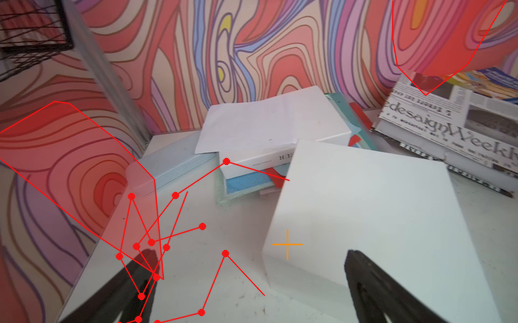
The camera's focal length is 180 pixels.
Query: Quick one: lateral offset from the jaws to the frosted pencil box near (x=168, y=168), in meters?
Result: Left: 0.204 metres
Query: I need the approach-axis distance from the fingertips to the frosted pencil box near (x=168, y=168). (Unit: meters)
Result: 0.290 metres
